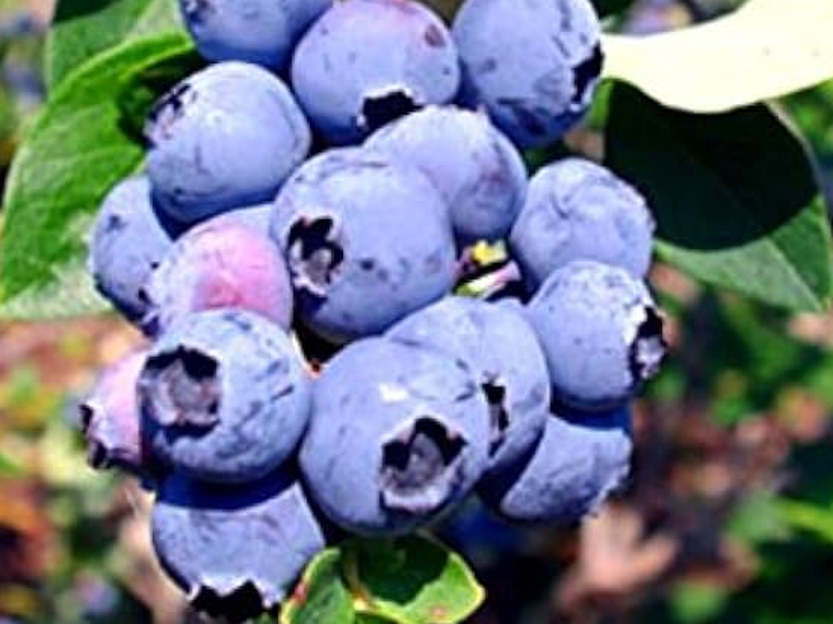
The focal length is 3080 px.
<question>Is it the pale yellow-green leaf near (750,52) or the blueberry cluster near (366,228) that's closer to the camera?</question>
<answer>the blueberry cluster</answer>
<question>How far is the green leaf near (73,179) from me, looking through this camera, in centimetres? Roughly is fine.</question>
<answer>27 cm</answer>
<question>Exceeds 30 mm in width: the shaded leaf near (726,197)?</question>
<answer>no</answer>
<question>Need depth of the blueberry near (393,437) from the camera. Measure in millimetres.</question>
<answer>230 mm</answer>
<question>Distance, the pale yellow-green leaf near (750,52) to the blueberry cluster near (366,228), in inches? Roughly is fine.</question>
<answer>2 in</answer>
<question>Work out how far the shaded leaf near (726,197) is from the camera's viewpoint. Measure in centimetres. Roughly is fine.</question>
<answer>28 cm</answer>
